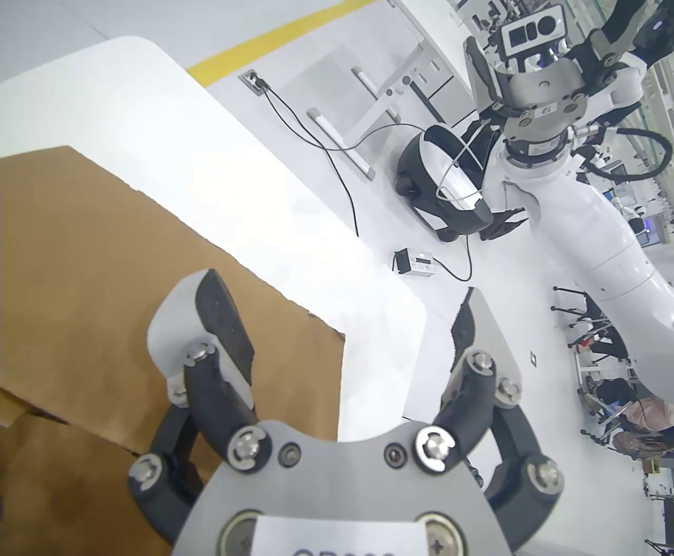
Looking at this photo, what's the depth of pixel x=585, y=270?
It's about 0.30 m away.

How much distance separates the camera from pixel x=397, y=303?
0.44 m, roughly.

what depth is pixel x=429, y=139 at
1.57 m.

